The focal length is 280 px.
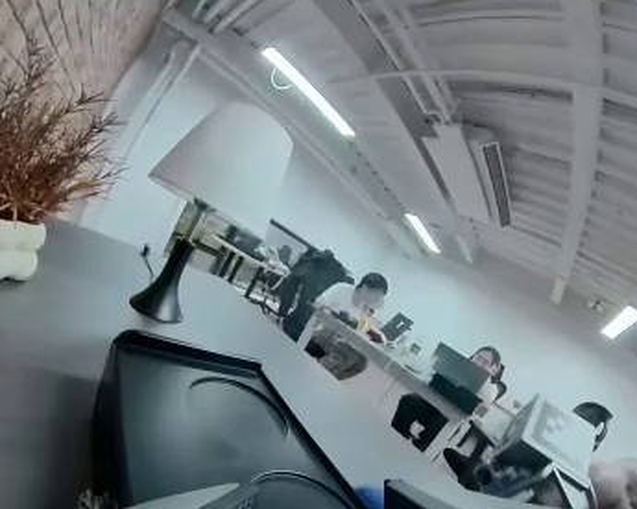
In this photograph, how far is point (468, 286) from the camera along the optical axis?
4.35 m

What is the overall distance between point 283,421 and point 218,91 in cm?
388.6

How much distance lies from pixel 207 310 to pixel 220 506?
58.3cm

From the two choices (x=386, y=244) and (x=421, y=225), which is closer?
(x=421, y=225)

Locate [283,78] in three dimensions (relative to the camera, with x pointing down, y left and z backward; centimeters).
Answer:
(-188.6, 35.6, -290.4)

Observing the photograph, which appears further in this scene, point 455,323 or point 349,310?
point 455,323

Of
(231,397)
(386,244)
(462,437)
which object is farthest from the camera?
(386,244)

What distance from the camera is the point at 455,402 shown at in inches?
43.02

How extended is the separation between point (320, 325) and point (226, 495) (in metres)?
1.95

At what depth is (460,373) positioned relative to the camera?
4.498 feet

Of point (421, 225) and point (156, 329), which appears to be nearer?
point (156, 329)

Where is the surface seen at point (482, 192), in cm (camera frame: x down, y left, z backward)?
(-74.8, -176.2, -289.6)

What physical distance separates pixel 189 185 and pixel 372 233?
494.2 cm

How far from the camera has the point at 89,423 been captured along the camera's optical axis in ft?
0.53

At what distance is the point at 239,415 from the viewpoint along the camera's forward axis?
15.5 cm

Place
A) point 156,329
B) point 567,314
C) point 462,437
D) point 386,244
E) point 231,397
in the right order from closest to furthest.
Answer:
1. point 231,397
2. point 156,329
3. point 462,437
4. point 567,314
5. point 386,244

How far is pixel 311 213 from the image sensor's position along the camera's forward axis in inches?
174.36

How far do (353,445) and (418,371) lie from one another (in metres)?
1.20

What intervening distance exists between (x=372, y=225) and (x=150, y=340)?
5.08 meters

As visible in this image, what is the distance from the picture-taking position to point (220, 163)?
39.2 cm

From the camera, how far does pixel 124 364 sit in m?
0.16

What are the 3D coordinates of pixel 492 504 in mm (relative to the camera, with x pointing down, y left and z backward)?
(76, -58, -57)

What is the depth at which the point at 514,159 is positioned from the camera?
2.52m
